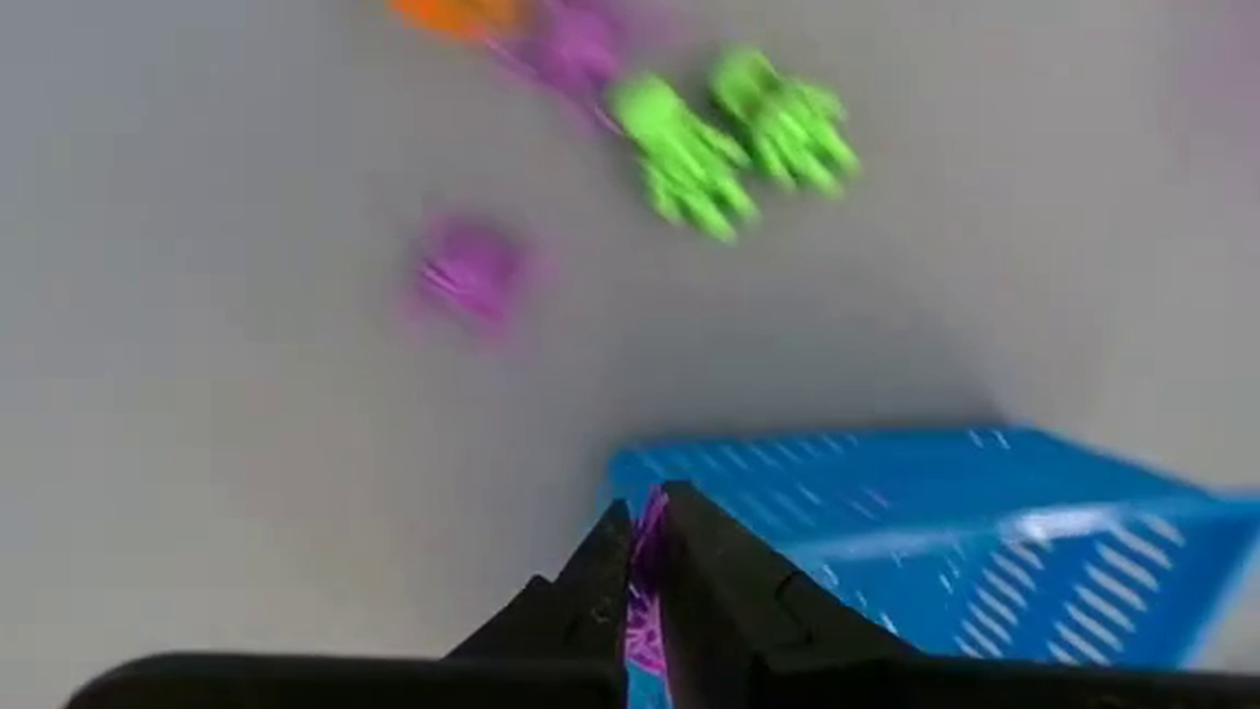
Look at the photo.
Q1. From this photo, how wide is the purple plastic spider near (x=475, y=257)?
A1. About 2.1 cm across.

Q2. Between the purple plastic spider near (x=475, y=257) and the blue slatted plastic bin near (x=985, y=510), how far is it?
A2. About 11.6 cm, straight-line.

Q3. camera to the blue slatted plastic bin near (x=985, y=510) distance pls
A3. That's 14.3 cm.

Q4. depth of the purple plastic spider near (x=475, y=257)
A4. It's about 14.5 cm away.

